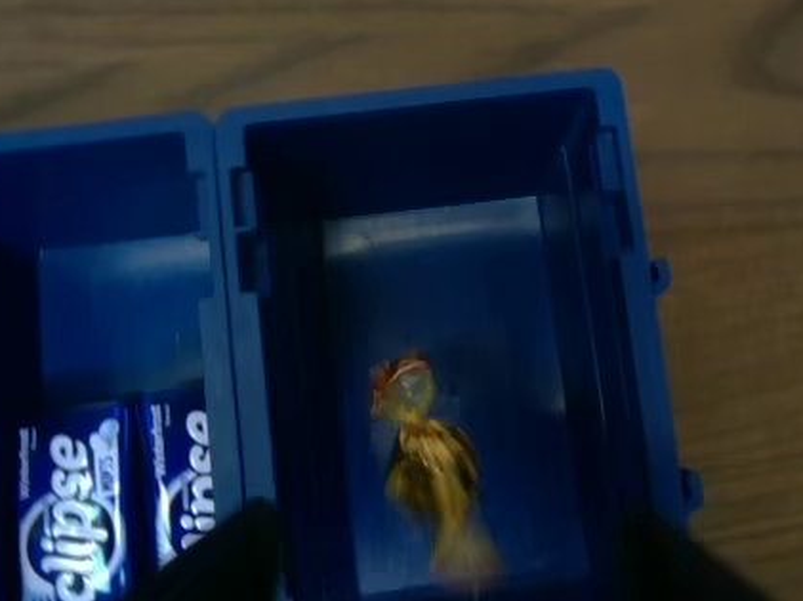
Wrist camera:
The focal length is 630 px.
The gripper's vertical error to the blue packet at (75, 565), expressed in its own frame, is 8.3 cm down.
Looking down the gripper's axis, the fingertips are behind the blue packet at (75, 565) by 5.3 cm.
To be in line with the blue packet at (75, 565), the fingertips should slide 11.7 cm left.
